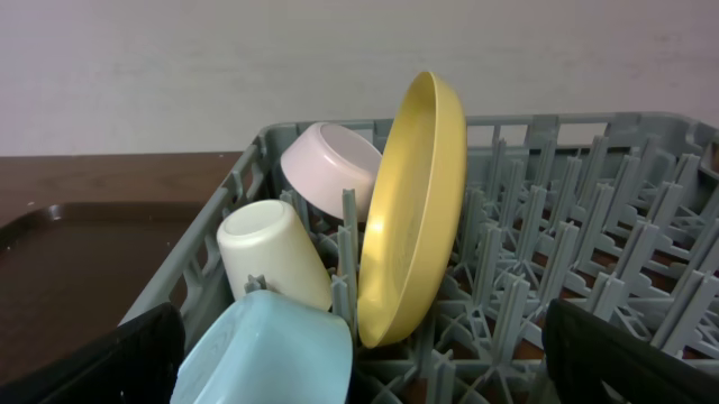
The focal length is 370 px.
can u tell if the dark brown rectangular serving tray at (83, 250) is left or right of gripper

Should be left.

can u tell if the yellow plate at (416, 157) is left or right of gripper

Should be right.

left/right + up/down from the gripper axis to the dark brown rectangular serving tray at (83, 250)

It's 30.6 centimetres left and 14.8 centimetres down in the gripper's frame.

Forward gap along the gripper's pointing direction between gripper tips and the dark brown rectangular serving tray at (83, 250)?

That'd be 26.9 centimetres.

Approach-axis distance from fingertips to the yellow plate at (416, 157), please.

Around 20.9 centimetres to go.

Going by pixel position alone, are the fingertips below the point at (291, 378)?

No.

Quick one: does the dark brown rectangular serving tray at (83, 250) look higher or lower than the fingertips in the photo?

The dark brown rectangular serving tray at (83, 250) is higher in the photo.

